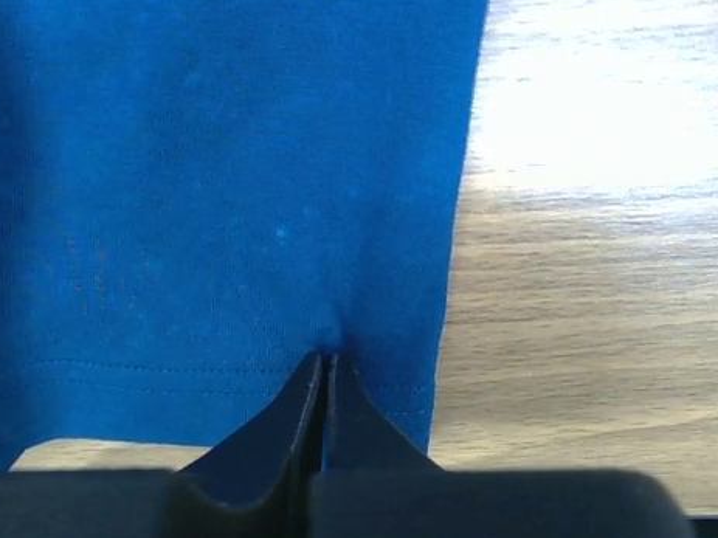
Q1. If I'm looking through this camera, how far away is the spot at (x=638, y=456)?
A1. 16.2cm from the camera.

Q2. Which is closest to the camera between the spot at (x=179, y=149) and the spot at (x=253, y=464)?
A2. It looks like the spot at (x=253, y=464) is nearer.

Q3. delta depth the spot at (x=476, y=349) vs the spot at (x=717, y=8)?
A3. That's about 3.3cm.

Q4. Quick one: depth of the spot at (x=0, y=205)?
A4. Its depth is about 13.5cm.

Q5. Can you tell how far the spot at (x=5, y=253) is from the camera?
A5. 14.0cm.

